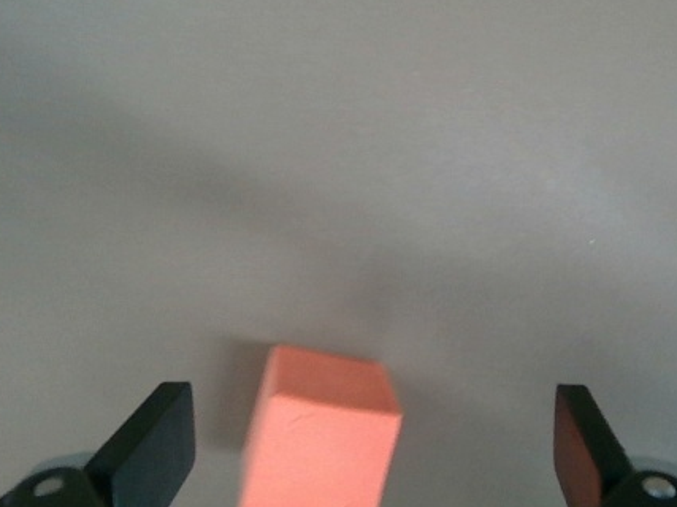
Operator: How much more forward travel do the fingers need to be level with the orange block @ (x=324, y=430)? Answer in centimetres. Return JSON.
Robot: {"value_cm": 10}
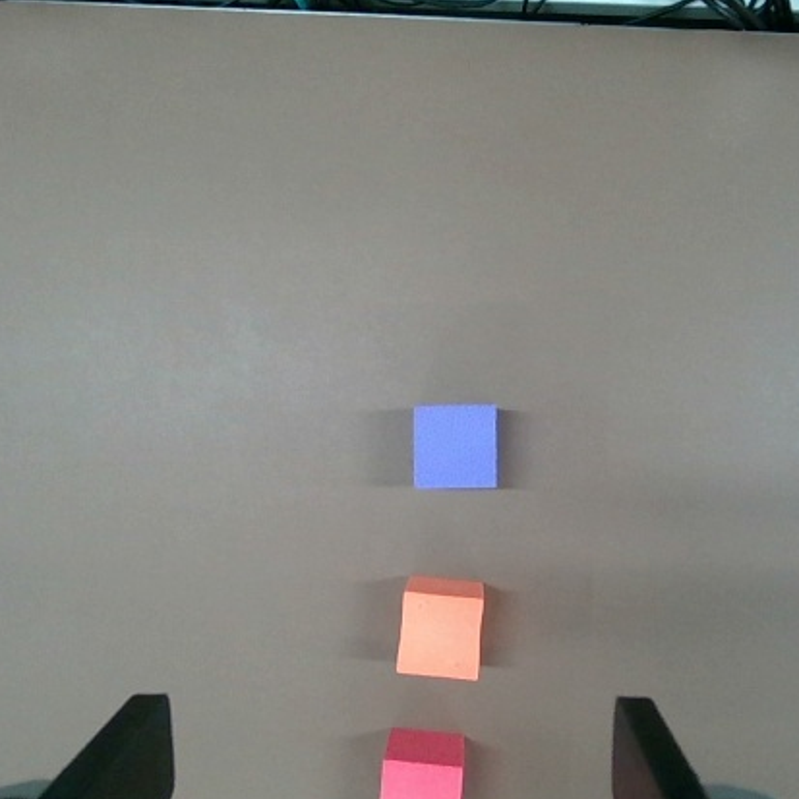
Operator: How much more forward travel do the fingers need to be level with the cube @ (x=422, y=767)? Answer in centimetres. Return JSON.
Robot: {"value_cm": 38}
